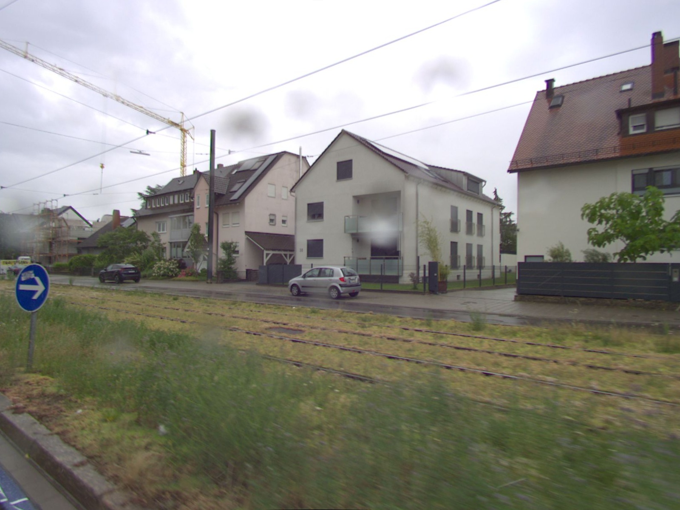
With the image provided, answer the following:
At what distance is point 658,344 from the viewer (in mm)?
8428

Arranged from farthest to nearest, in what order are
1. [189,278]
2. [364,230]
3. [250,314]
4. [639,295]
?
1. [189,278]
2. [364,230]
3. [639,295]
4. [250,314]

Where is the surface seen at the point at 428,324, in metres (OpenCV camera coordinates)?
(2.27, 1.75, 11.08)

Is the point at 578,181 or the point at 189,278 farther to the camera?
the point at 189,278

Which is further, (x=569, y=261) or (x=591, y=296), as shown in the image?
(x=569, y=261)

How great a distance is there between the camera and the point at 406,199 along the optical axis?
28.2 m

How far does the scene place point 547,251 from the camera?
73.1ft

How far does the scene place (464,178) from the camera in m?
36.9

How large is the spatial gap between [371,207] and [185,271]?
20.7 meters

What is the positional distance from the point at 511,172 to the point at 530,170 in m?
0.92

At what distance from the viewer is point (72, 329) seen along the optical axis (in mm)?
8882

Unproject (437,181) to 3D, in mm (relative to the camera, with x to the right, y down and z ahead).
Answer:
(7481, -5537, 33194)

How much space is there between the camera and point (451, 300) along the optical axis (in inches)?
760

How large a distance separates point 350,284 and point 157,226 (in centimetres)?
3477

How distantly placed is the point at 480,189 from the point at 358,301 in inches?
991

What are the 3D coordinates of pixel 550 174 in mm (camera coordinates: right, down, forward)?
(10767, -3995, 22260)

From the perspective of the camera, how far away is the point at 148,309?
15.2m

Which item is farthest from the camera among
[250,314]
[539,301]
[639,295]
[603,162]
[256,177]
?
[256,177]

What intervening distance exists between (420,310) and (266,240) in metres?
24.6

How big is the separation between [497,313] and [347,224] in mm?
16340

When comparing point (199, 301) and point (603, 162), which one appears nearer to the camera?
point (199, 301)

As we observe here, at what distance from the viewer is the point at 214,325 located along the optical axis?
1122 centimetres

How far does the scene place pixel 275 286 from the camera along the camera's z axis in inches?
1122
